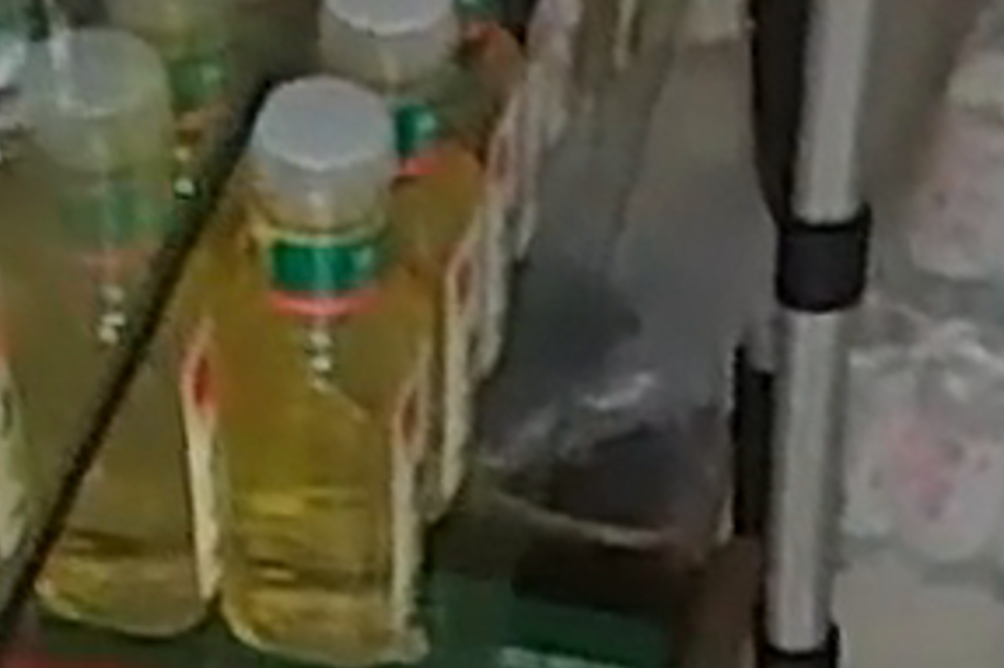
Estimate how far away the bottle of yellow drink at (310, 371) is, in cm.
80.9
